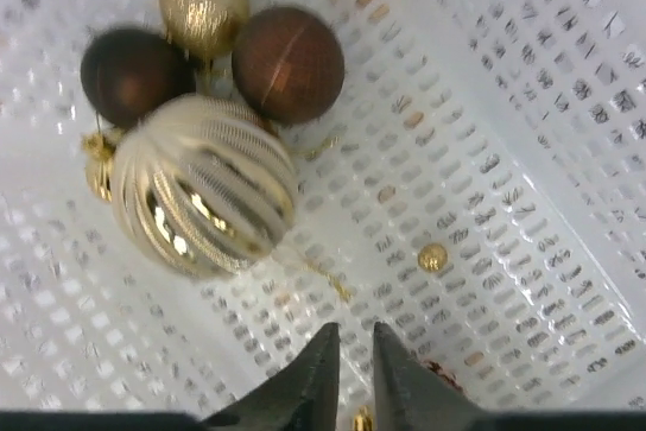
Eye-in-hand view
Q: If you faced the camera, which of your ears, right or left, would be nearer to the gold glitter bauble near [204, 17]?
A) right B) left
A: A
Q: Which side of the frame should the arm head for if it wants to avoid the gold glitter bauble near [204, 17]: right or left?
A) left B) right
A: B
